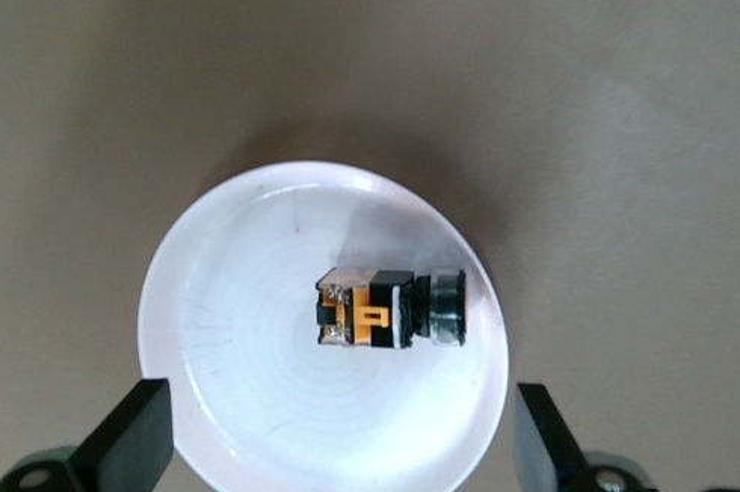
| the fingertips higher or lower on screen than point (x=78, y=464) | higher |
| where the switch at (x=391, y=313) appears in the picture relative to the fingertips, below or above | above |
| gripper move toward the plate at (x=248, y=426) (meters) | 0.062 to the left, 0.087 down and 0.140 forward |
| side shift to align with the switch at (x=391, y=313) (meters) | 0.014 to the right |
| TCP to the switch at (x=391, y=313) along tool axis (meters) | 0.094 |
